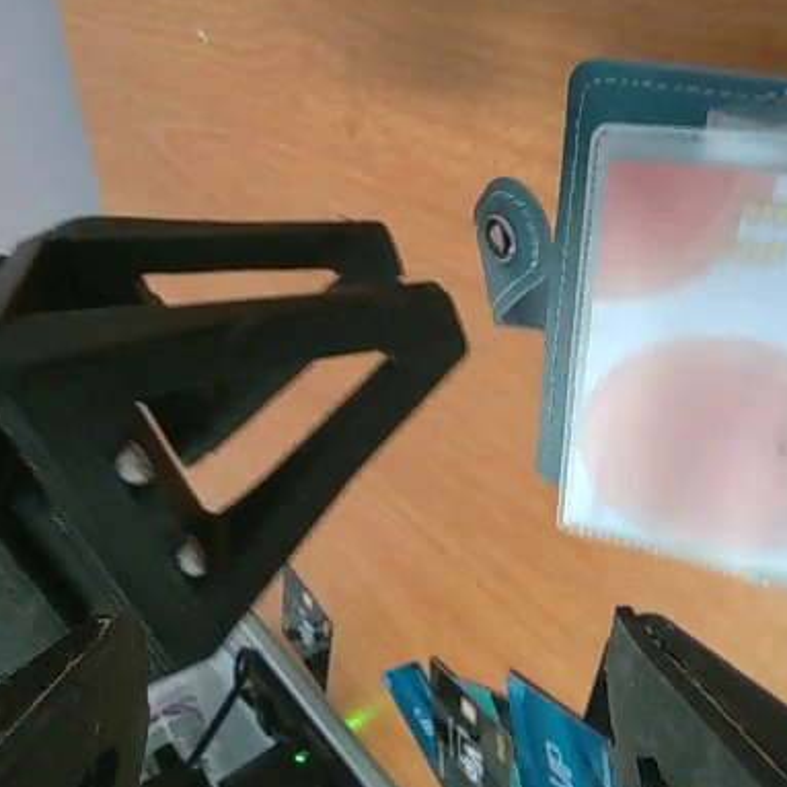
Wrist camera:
tool-frame planar end effector move to the card at [564, 755] ... 0.069 m to the right; 0.185 m down.
camera range to the card at [564, 755] ... 0.296 m.
